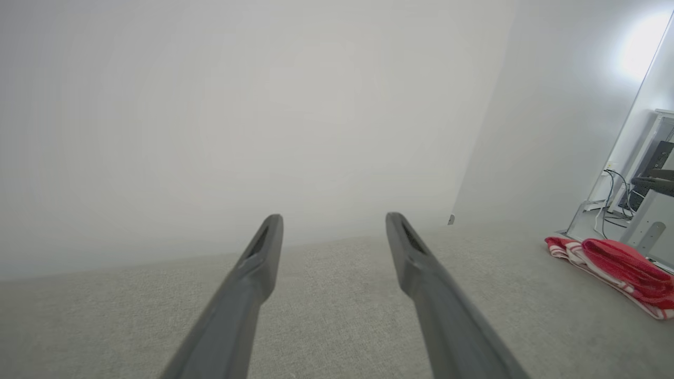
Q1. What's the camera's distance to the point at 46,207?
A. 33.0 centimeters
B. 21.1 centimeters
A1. A. 33.0 centimeters

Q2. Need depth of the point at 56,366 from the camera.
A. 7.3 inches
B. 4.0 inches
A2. A. 7.3 inches

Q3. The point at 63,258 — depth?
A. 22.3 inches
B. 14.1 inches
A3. B. 14.1 inches

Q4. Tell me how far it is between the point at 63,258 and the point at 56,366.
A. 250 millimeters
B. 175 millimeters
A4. A. 250 millimeters

